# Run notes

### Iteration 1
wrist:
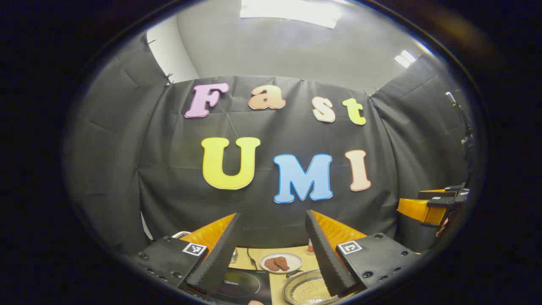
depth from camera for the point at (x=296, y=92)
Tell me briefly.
0.952 meters.
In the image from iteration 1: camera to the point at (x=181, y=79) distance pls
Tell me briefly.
About 1.576 meters from the camera.
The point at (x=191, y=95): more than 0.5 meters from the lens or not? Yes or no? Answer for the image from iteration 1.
yes

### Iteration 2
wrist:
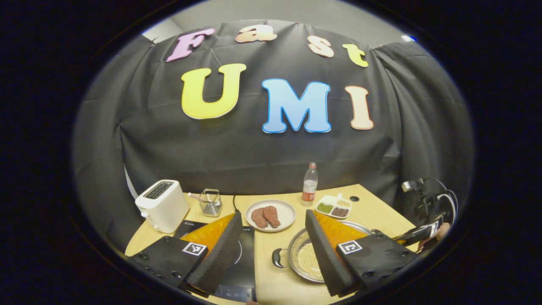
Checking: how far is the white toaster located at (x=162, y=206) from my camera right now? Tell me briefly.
Its depth is about 0.323 meters.
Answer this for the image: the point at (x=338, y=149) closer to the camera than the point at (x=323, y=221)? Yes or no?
no
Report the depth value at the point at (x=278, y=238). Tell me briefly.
0.381 meters or so.
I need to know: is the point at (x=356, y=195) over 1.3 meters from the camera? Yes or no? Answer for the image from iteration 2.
no
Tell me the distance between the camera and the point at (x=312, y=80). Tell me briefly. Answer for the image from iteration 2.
Depth: 0.577 meters.
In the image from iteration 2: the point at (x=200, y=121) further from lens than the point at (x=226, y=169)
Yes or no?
no
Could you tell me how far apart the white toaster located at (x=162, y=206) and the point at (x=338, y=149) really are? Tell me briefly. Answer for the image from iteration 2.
Just about 0.845 meters.
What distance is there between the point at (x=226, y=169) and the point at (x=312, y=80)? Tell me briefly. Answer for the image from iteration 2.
Somewhere around 0.682 meters.
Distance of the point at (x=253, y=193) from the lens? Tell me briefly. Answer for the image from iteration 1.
About 0.680 meters from the camera.
